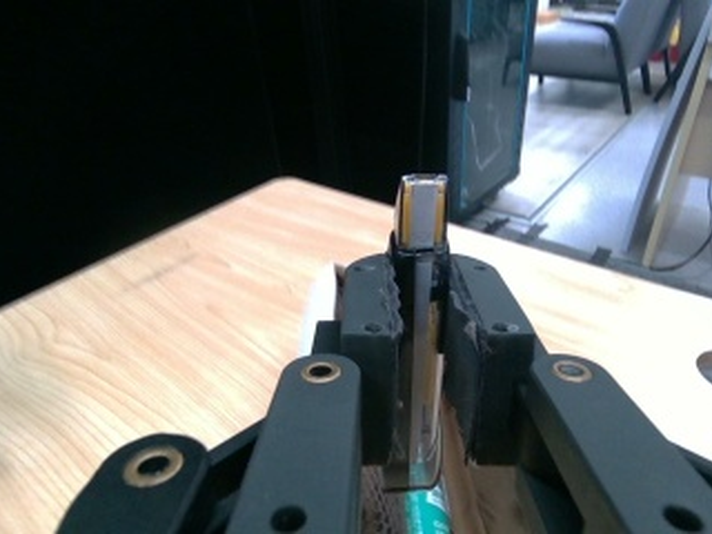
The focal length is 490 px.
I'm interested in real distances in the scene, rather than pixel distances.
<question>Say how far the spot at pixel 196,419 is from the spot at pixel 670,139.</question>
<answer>1580 mm</answer>
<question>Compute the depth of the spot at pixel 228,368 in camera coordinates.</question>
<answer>375 mm</answer>
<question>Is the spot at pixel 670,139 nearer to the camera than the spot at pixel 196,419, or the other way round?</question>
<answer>The spot at pixel 196,419</answer>
